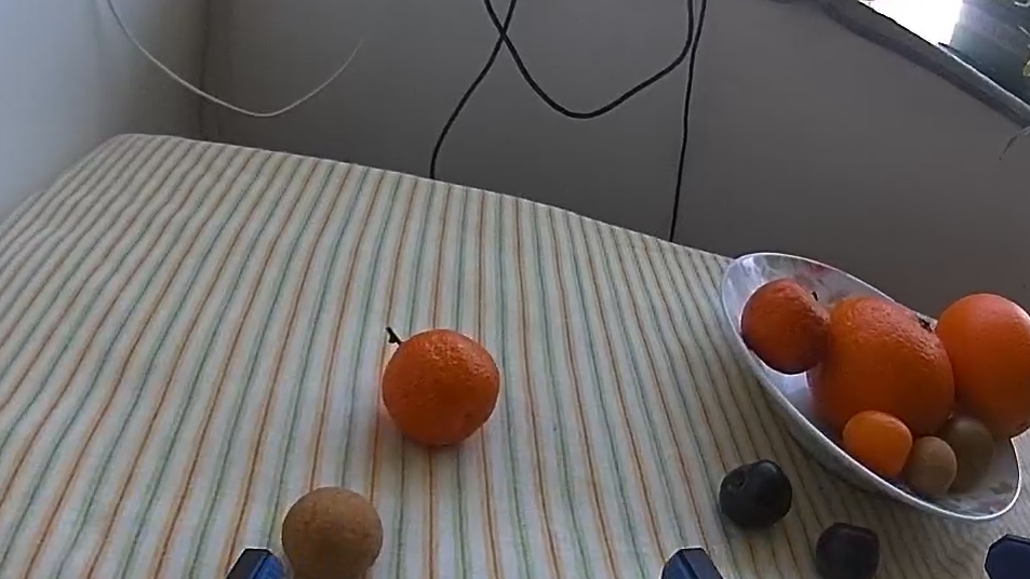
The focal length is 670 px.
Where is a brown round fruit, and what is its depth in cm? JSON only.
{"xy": [332, 535], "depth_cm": 15.8}
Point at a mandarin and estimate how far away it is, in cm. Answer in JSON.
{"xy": [440, 388], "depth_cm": 19.7}
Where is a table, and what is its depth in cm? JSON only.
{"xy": [54, 314], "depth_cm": 21.4}
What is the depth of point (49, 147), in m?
0.280
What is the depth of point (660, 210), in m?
0.550
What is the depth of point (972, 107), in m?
0.457
